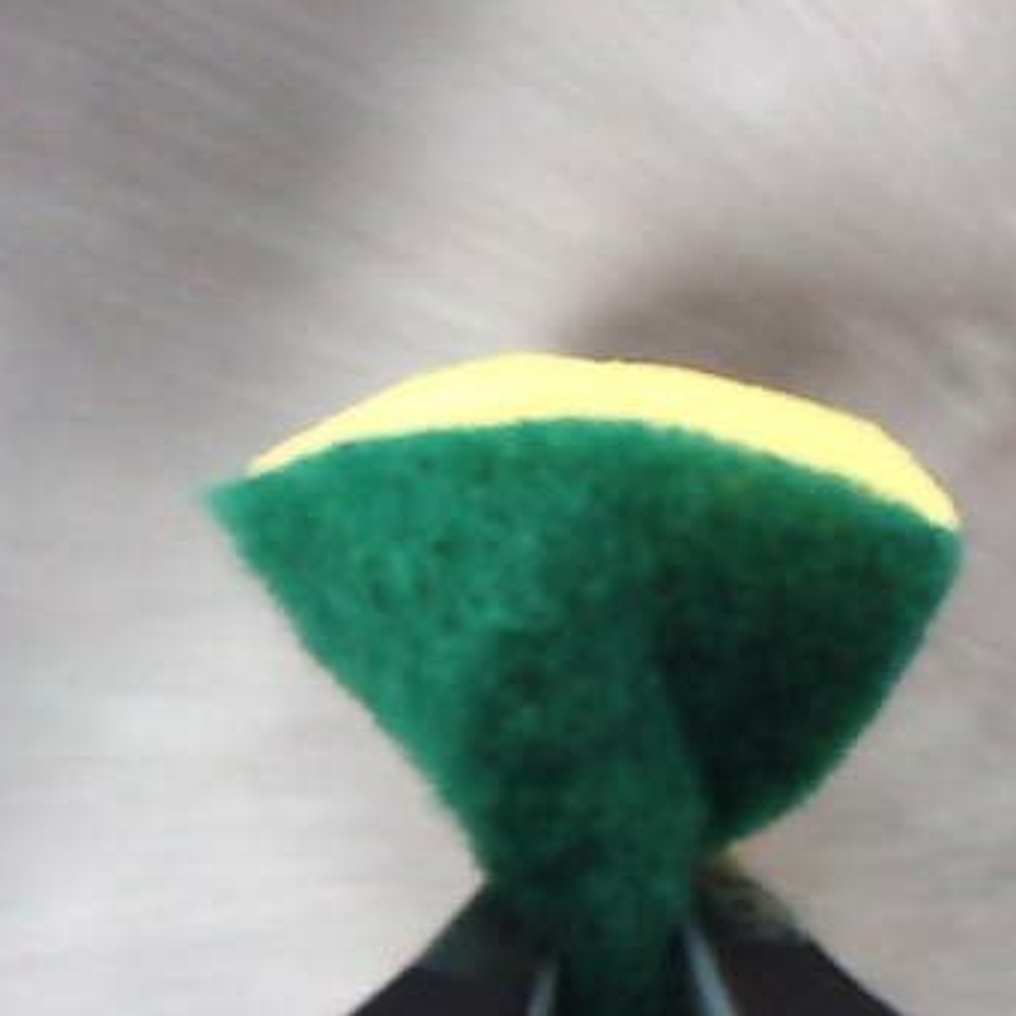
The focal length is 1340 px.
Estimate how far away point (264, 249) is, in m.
0.162
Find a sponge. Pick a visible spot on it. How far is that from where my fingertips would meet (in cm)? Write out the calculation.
Where the fingertips would meet: pixel (617, 844), depth ≈ 13.4 cm
Sponge: pixel (626, 596), depth ≈ 10.1 cm
Forward = object depth − fingertip depth = 10.1 − 13.4 = -3.3 cm
Right of the fingertips ≈ 0.1 cm
Down from the fingertips ≈ -2.5 cm
Distance = √(forward² + right² + down²) = √((-3.3)² + 0.1² + (-2.5)²) = 4.1 cm
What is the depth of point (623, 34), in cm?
15.0
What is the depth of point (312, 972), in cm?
17.5
